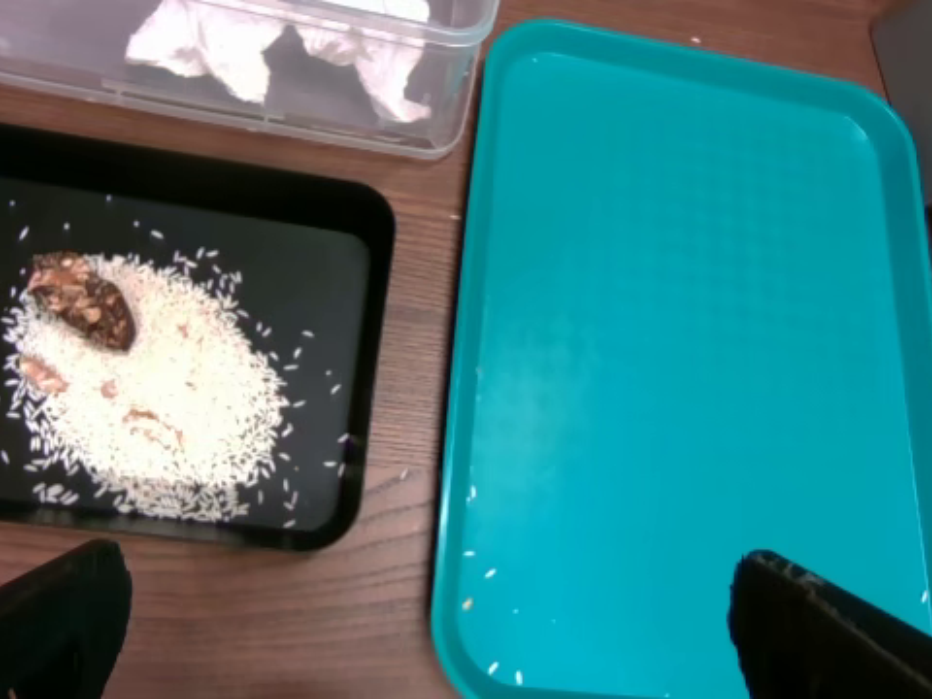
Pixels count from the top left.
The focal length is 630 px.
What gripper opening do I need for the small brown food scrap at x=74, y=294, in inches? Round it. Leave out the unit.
1
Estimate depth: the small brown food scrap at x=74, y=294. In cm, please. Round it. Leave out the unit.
30
